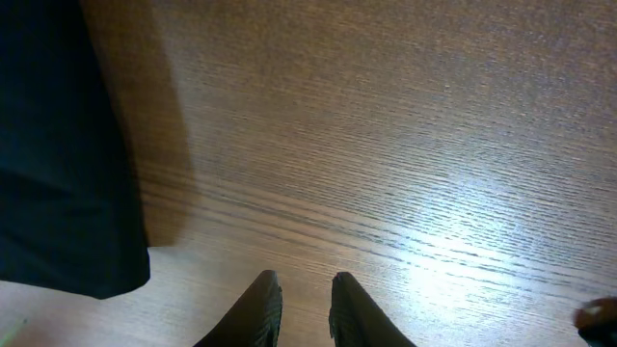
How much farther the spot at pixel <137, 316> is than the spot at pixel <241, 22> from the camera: 14 cm.
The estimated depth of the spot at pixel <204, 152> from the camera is 20 cm.
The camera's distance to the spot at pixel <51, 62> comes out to 16 cm.
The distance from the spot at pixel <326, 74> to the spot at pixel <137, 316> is 29 cm.
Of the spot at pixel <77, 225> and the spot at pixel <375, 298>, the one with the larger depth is the spot at pixel <375, 298>.
